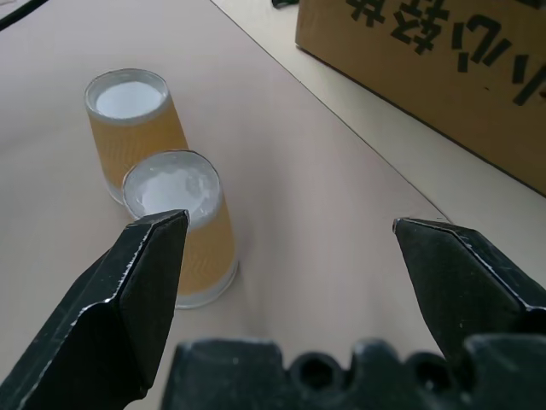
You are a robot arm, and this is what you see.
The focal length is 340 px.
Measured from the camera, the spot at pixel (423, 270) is 3.4 in away.
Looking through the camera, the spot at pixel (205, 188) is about 7.0 in away.
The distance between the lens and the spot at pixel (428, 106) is 13.7 in.
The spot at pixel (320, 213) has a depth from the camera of 11.1 in.
